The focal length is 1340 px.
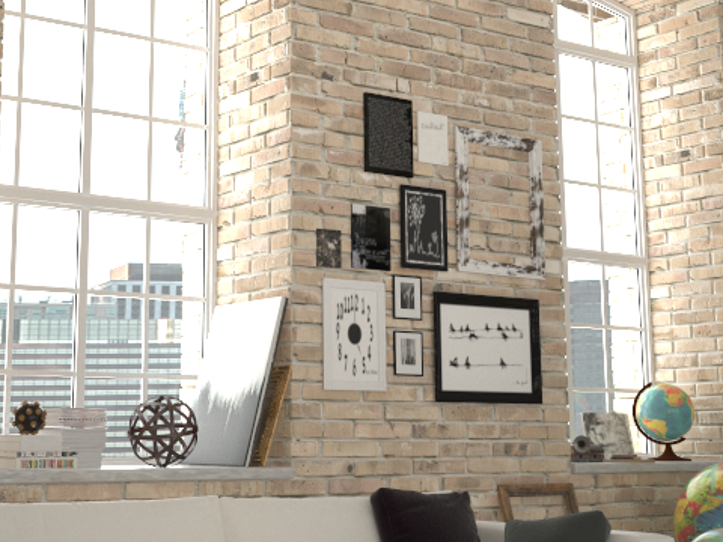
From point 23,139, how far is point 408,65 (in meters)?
1.95

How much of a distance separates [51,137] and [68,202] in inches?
12.6

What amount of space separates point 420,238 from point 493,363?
0.75m

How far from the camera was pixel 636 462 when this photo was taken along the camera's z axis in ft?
24.1

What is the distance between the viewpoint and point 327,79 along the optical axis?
6401mm

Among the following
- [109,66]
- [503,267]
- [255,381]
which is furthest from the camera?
[503,267]

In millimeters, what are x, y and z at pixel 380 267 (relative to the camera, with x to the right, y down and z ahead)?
(86, -21, 6448)

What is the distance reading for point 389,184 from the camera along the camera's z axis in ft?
21.5

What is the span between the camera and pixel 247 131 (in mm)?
6523

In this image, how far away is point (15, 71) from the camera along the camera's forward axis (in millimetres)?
6149

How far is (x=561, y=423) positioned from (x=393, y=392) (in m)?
1.12

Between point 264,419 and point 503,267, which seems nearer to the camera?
point 264,419

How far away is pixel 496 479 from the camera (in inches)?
267

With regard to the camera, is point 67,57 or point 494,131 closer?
point 67,57

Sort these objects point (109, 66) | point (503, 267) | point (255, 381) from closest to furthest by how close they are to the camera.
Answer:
point (255, 381)
point (109, 66)
point (503, 267)

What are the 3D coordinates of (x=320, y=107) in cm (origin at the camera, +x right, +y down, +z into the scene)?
(-20, -78, 634)

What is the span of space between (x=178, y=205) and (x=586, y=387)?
116 inches

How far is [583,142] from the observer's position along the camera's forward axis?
8459mm

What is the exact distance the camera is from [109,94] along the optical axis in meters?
6.44

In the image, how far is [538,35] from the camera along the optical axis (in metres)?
7.31

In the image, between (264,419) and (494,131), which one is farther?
(494,131)

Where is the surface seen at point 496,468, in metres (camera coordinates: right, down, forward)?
(0.66, 0.97, 6.78)

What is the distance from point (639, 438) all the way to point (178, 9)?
3932 mm
